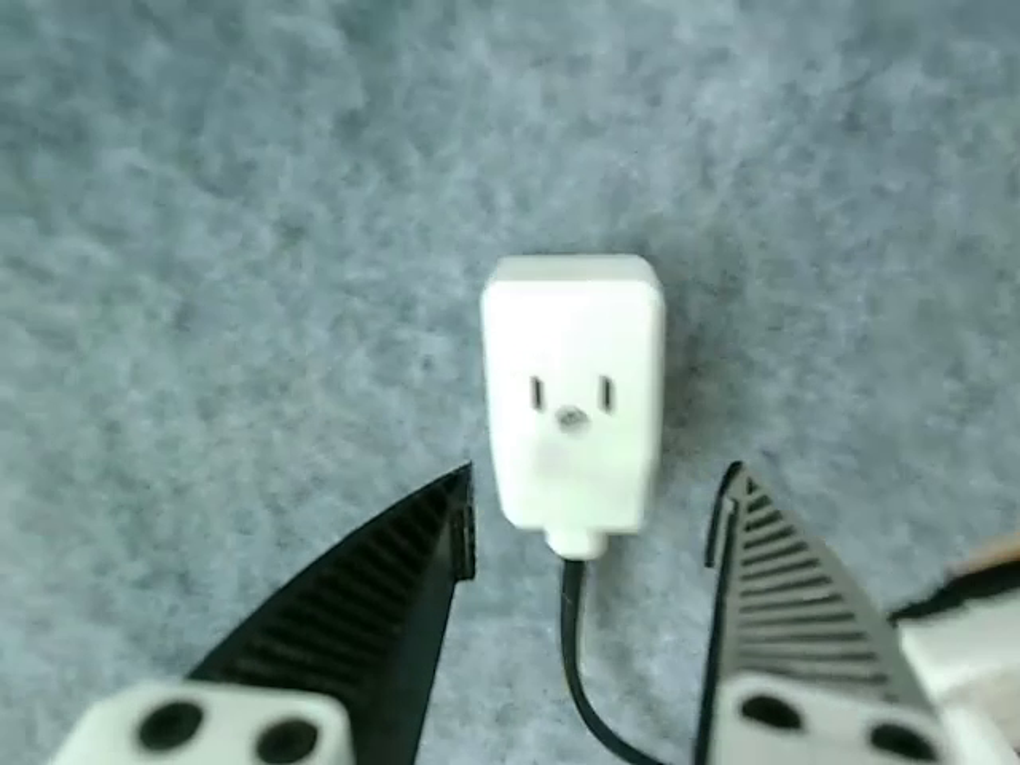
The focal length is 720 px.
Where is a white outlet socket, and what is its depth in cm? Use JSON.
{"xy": [569, 381], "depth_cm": 11.9}
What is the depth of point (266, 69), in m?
0.12
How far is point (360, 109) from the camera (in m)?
0.12
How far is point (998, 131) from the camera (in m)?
0.12
